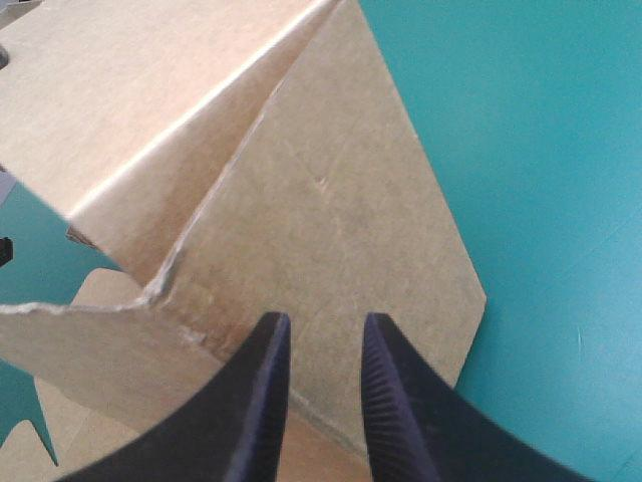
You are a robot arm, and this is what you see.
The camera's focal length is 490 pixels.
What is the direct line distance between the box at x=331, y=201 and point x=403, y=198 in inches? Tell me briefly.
approx 1.7 inches
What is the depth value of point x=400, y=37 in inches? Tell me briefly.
It's 15.5 inches away.
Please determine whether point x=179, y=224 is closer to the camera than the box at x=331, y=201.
Yep.
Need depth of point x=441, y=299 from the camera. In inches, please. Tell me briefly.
8.5 inches from the camera.
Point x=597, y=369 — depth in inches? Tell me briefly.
Close to 8.9 inches.
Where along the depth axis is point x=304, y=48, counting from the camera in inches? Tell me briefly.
Roughly 4.9 inches from the viewpoint.
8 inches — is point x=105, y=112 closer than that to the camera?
Yep.
